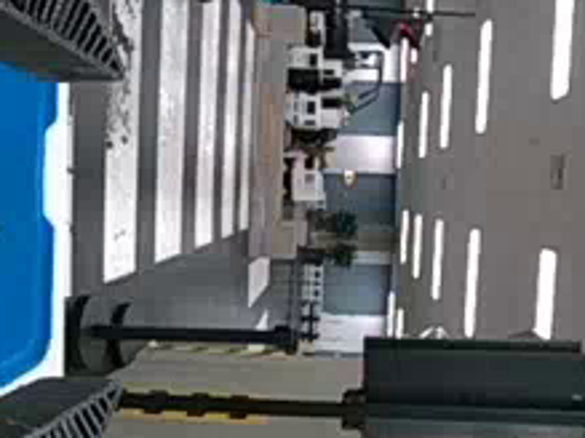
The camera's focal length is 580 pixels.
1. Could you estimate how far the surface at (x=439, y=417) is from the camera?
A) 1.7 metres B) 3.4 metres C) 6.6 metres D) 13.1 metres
A)
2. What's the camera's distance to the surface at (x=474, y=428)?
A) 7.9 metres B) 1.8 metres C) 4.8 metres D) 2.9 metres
B)
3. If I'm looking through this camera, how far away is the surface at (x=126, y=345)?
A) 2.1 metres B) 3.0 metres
B)
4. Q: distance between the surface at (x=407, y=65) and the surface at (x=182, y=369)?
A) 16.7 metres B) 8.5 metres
B)
